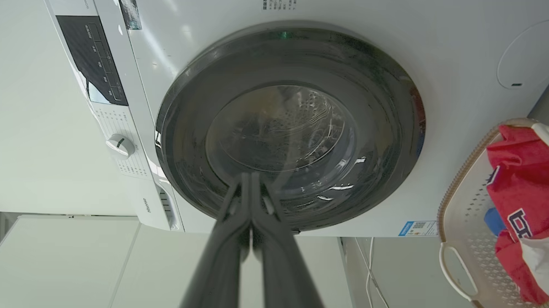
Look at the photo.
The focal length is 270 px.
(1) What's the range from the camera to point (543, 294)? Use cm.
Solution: I'd estimate 42.9 cm.
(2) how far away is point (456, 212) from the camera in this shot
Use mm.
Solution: It's 596 mm away.
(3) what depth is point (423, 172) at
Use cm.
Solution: Looks like 62.3 cm.
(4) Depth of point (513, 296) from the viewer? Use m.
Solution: Close to 0.485 m.
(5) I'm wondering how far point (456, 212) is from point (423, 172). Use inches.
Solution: roughly 4.0 in
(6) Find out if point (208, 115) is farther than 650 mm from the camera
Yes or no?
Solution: No
